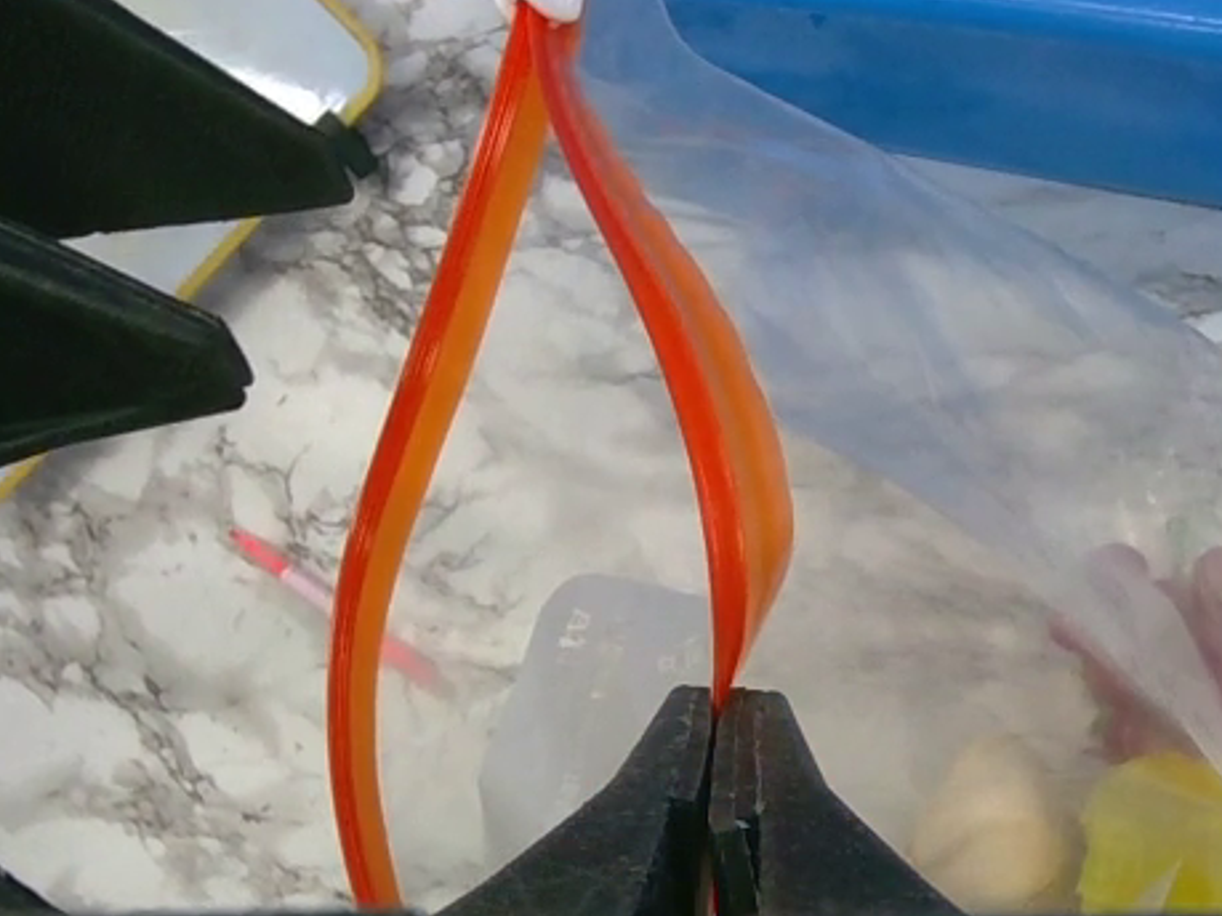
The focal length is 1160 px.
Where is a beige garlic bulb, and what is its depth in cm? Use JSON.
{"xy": [994, 853], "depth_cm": 35.2}
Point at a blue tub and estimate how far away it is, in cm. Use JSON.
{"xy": [823, 9], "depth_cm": 32.6}
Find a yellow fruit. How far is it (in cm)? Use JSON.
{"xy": [1191, 840], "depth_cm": 33.5}
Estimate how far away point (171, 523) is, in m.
0.533
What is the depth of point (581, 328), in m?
0.478
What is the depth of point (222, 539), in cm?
51.8
